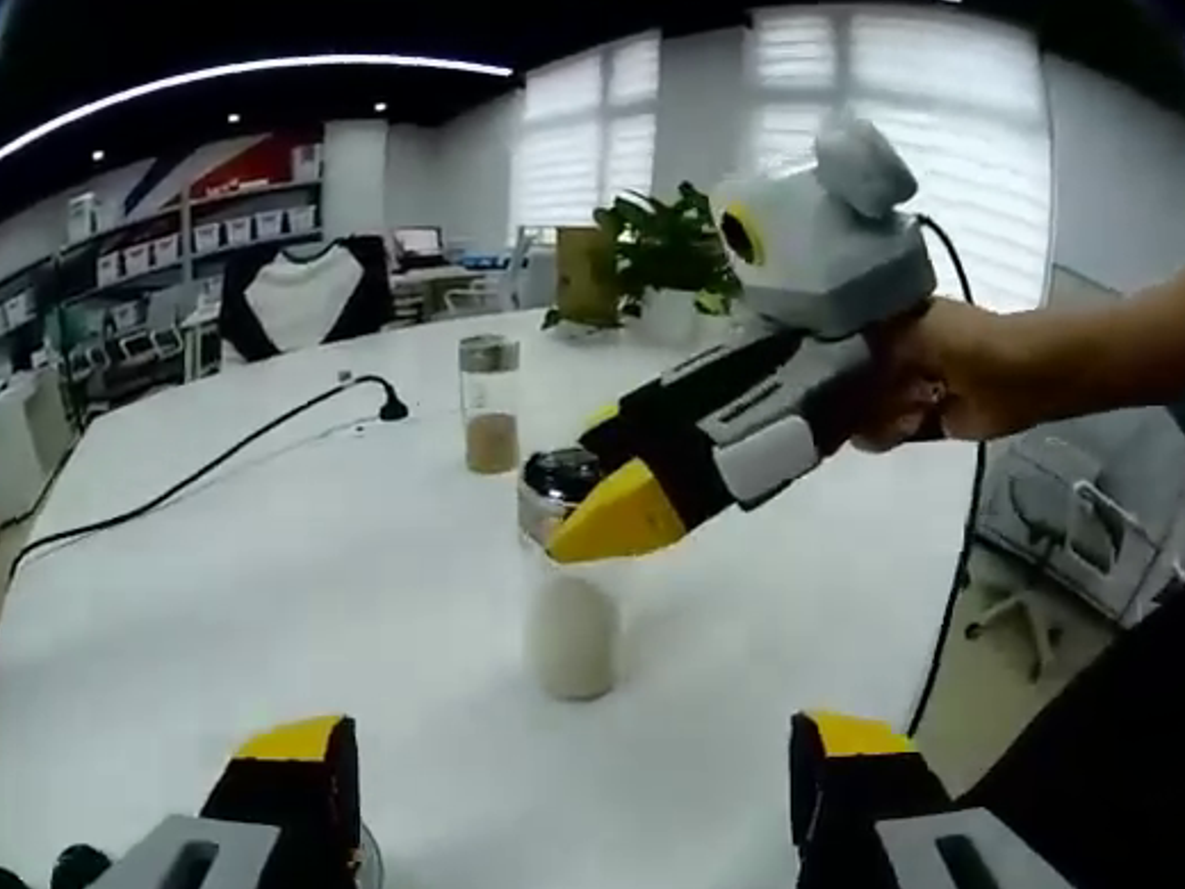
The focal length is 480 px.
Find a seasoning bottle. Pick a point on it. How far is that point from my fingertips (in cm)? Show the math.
Where the fingertips would meet: pixel (569, 695), depth ≈ 12.4 cm
Seasoning bottle: pixel (488, 356), depth ≈ 39.6 cm
Forward = object depth − fingertip depth = 39.6 − 12.4 = 27.2 cm
Right of the fingertips ≈ -7.5 cm
Down from the fingertips ≈ -18.4 cm
Distance = √(forward² + right² + down²) = √(27.2² + (-7.5)² + (-18.4)²) = 33.7 cm
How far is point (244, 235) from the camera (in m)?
3.16
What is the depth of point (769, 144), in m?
1.88
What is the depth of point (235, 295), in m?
0.90
